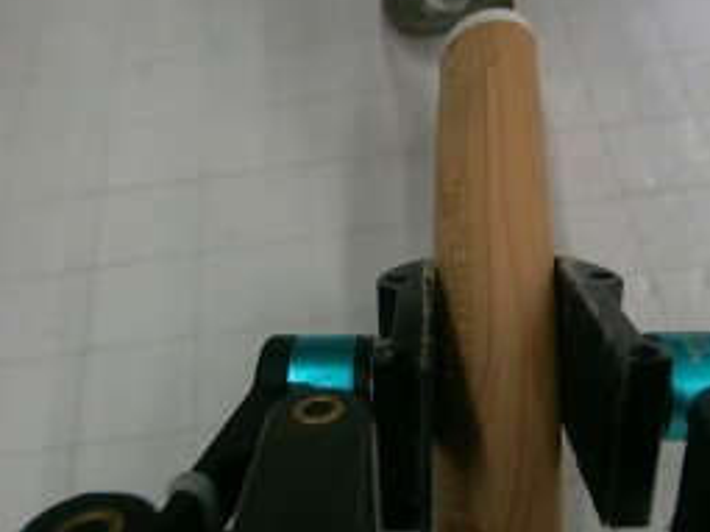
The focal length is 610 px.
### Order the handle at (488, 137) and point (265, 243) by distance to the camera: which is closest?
The handle at (488, 137).

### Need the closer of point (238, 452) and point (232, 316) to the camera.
Point (238, 452).

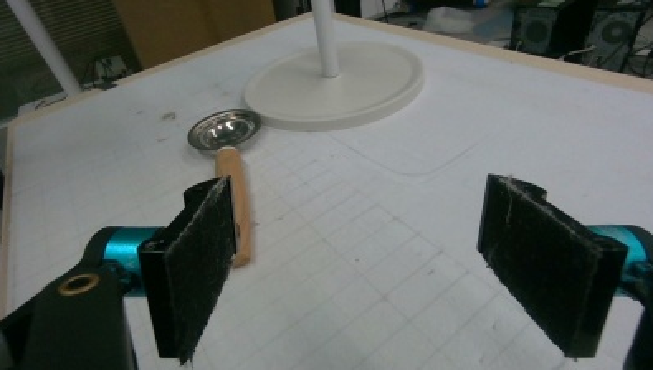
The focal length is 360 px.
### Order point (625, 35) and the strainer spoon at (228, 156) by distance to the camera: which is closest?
The strainer spoon at (228, 156).

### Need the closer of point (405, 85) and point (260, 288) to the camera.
Point (260, 288).

